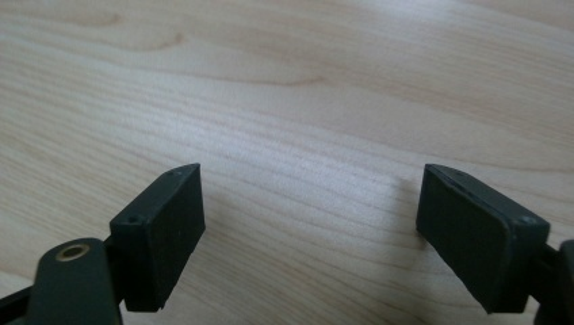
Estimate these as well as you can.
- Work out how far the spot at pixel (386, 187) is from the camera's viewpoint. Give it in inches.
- about 4.2in
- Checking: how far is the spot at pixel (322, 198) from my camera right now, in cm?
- about 10.8cm
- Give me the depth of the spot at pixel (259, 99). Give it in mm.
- about 120mm
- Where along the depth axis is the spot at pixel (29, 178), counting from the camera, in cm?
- about 11.6cm
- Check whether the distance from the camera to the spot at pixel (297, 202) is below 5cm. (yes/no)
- no
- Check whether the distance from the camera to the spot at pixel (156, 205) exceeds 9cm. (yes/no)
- no
